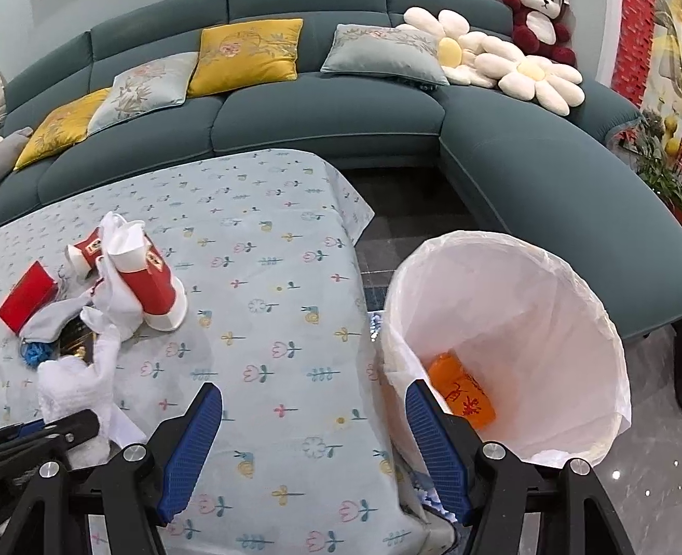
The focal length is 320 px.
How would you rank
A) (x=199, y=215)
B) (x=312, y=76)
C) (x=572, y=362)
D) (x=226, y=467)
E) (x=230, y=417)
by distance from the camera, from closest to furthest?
(x=226, y=467), (x=230, y=417), (x=572, y=362), (x=199, y=215), (x=312, y=76)

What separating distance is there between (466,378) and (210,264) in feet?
1.238

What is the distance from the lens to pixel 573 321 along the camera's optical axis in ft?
0.937

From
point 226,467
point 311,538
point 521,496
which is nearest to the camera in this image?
point 521,496

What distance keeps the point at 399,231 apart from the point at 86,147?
1126 millimetres

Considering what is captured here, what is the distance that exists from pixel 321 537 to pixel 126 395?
0.194m

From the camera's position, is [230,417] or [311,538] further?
[230,417]

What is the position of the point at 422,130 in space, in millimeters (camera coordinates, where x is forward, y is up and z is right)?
(883, 445, 250)

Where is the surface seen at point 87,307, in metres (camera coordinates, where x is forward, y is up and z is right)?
(0.255, -0.025, -0.258)

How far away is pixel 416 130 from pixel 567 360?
79.2 centimetres

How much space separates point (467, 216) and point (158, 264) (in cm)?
108.8

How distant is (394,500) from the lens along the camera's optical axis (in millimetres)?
175

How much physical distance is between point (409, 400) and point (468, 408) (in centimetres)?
35.4

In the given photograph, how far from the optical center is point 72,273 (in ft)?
1.044

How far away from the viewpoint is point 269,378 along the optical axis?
0.234 meters

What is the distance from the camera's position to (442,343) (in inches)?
16.55

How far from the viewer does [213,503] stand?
0.166 m

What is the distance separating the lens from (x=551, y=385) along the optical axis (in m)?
0.312

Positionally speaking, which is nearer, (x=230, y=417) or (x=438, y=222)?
(x=230, y=417)

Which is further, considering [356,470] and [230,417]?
[230,417]

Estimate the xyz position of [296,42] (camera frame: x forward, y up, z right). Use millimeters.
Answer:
(1006, 926, -148)

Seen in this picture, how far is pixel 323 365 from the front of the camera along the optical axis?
0.796ft

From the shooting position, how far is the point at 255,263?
320mm
